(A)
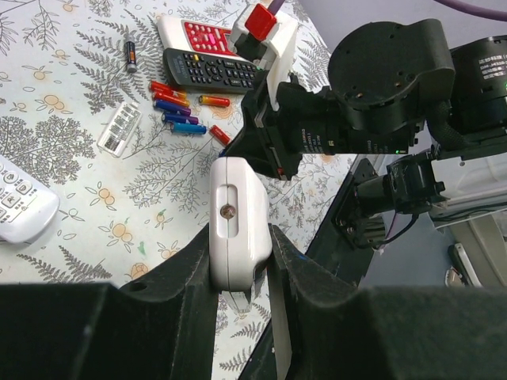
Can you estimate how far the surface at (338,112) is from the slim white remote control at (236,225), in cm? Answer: approx 19.9 cm
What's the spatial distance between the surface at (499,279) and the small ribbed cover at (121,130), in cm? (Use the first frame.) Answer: ~94.4 cm
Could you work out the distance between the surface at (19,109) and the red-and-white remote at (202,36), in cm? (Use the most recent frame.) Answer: I'd say 23.3 cm.
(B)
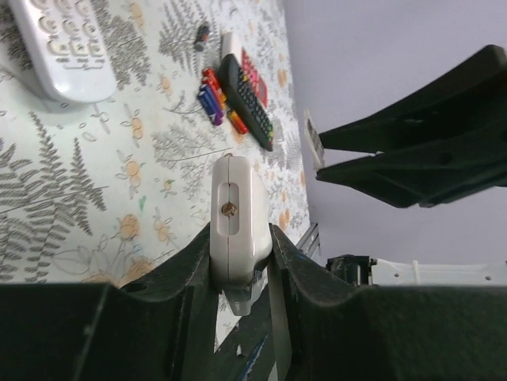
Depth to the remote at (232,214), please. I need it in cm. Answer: It's roughly 10.5 cm from the lens.
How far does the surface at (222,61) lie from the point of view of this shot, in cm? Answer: The surface at (222,61) sits about 36.2 cm away.
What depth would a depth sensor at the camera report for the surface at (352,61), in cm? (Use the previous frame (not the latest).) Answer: Roughly 19.7 cm.
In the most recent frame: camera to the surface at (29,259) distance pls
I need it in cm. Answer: 15.9 cm.
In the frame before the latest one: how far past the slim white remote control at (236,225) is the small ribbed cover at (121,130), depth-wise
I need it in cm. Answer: Around 20.4 cm, I think.
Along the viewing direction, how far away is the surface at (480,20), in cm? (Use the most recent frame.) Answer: 63.6 cm or so.
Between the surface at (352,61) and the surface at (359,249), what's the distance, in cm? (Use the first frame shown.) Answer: About 39.5 cm, straight-line.
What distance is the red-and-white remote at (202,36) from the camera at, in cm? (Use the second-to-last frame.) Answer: Depth: 39.7 cm.
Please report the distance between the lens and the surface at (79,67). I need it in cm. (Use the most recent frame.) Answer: I'd estimate 17.1 cm.
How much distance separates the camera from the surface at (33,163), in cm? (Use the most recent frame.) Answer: It's about 16.5 cm away.
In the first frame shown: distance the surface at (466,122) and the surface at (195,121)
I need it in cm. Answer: They're about 26.2 cm apart.
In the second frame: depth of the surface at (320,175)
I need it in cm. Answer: 22.4 cm from the camera.
